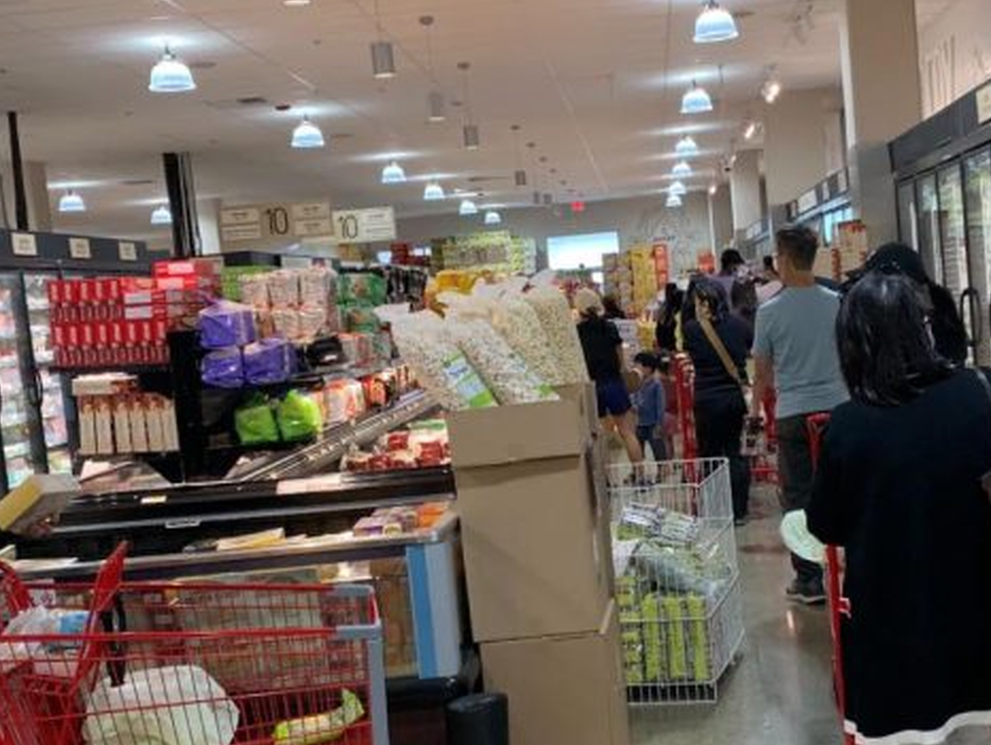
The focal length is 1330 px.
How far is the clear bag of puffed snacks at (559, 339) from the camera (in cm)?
459.8
